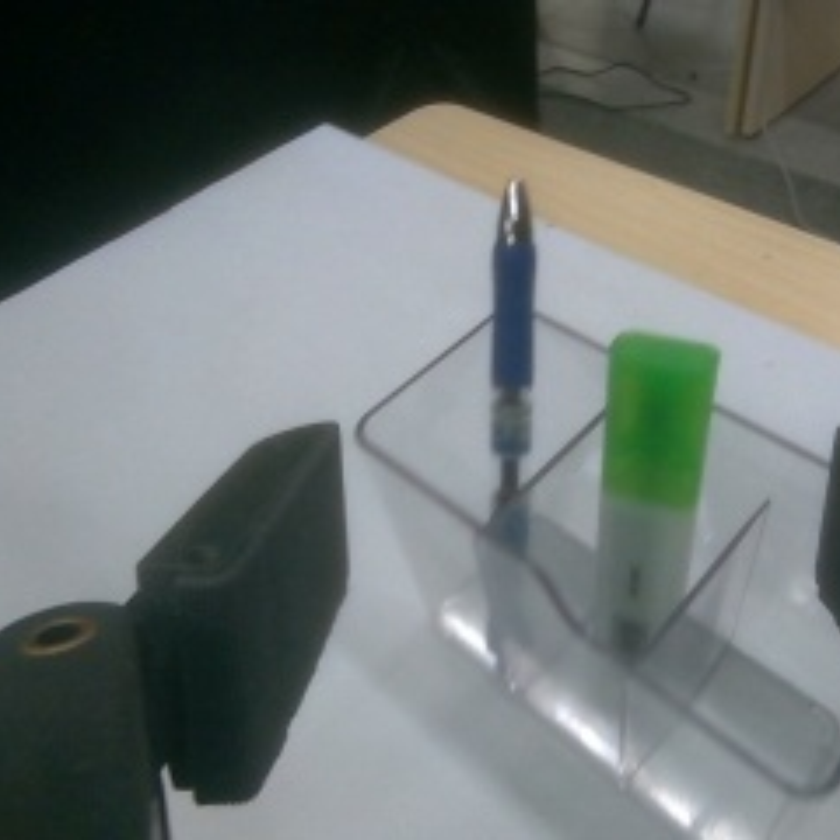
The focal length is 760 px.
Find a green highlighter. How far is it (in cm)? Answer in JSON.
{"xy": [659, 369], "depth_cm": 16.9}
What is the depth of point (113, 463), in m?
0.321
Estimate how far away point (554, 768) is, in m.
0.227
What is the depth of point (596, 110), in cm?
187.4
